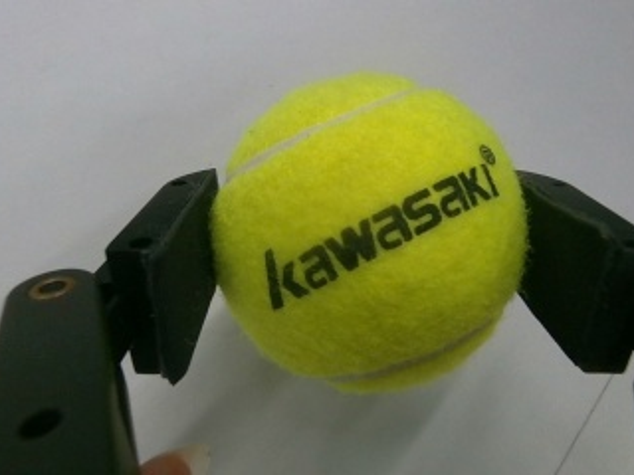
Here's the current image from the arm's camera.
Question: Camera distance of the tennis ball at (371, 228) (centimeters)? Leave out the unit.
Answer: 7.6

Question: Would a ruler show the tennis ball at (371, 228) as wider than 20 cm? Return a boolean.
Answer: false

